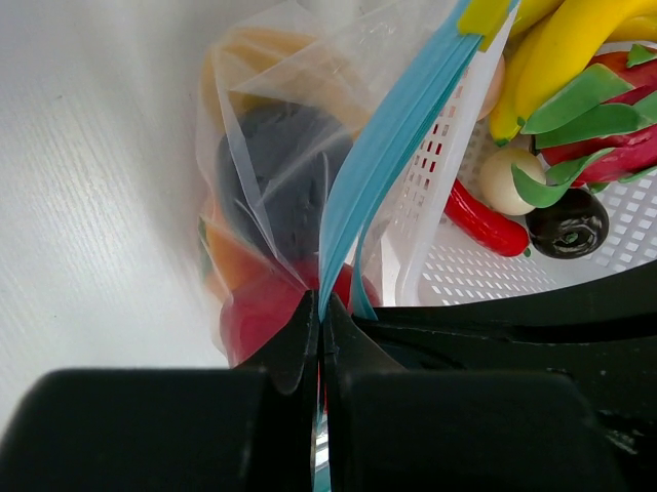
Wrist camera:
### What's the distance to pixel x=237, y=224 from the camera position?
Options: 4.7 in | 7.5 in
7.5 in

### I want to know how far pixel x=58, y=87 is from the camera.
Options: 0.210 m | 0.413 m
0.210 m

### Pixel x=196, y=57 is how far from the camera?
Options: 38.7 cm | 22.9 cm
22.9 cm

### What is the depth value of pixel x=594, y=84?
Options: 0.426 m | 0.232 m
0.232 m

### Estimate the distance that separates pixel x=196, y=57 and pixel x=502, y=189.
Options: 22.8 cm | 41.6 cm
22.8 cm

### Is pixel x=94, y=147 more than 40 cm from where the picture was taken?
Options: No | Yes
No

